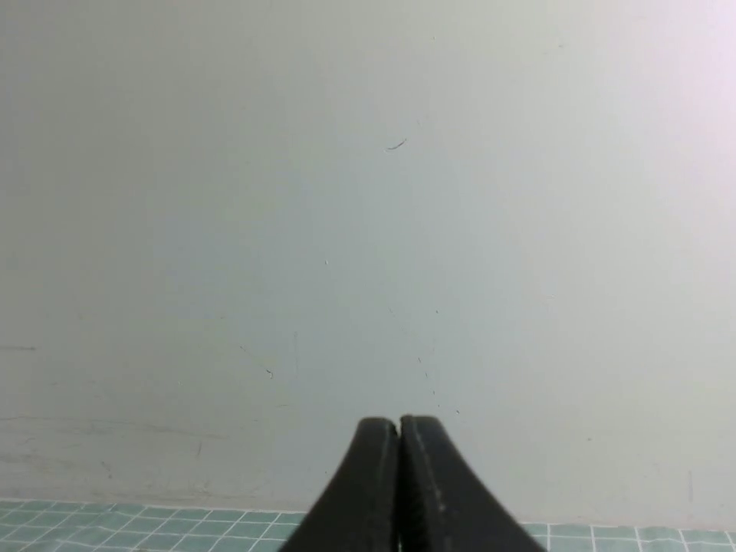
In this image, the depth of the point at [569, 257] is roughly 77cm.
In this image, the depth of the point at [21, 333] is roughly 97cm.
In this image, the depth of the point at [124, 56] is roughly 87cm.
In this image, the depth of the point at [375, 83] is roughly 80cm.
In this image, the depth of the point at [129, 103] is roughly 88cm.
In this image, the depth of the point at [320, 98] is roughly 82cm.
